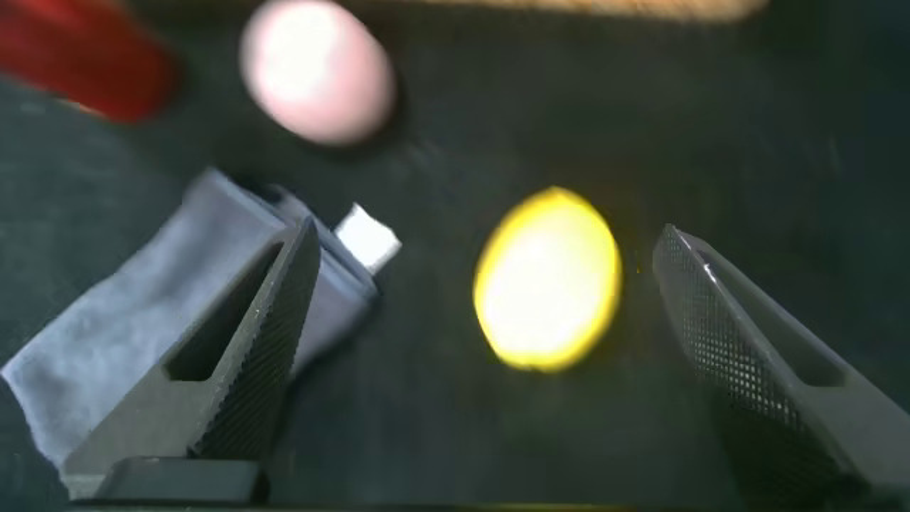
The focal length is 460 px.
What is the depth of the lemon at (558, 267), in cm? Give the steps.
Actual size ~ 8.1 cm
Endpoints: (499, 357), (596, 211)
Apparent size = sqrt((596 - 499)**2 + (357 - 211)**2) = 175 px
Distance from the camera = focal length * actual size / apparent size = 460 * 8.1 / 175 = 21.3 cm
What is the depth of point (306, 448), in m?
0.253
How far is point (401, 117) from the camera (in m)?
0.251
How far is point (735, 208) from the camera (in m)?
0.247
